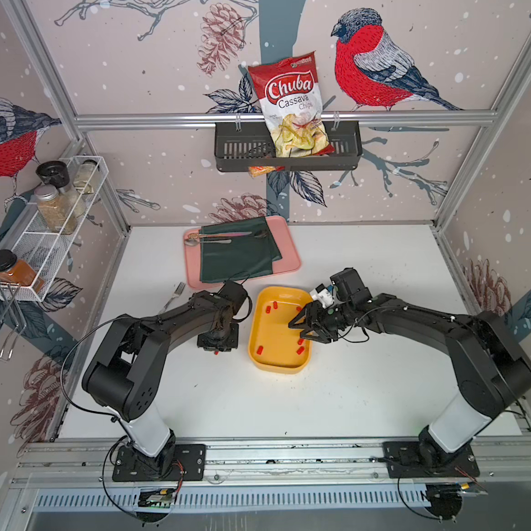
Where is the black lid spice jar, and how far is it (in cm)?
(51, 172), 74.6 cm
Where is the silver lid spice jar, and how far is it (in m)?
(56, 215), 0.736 m
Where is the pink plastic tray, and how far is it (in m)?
(281, 228), 1.216 m
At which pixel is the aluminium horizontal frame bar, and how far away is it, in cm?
(81, 115), 94.1 cm
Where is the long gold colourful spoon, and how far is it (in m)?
(191, 235), 1.192 m
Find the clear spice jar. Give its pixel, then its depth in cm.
(85, 176), 86.2 cm
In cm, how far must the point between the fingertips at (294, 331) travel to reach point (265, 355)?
11.6
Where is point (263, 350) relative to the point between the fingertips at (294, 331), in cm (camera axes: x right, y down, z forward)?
-8.2, 6.7, 5.0
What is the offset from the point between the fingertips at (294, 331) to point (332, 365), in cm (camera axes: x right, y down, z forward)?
10.3, 9.6, 1.7
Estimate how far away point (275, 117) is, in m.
0.861
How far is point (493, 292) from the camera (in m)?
0.996
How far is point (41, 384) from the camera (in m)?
0.829
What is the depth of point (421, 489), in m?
0.717
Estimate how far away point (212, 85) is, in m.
0.906
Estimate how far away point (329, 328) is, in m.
0.798
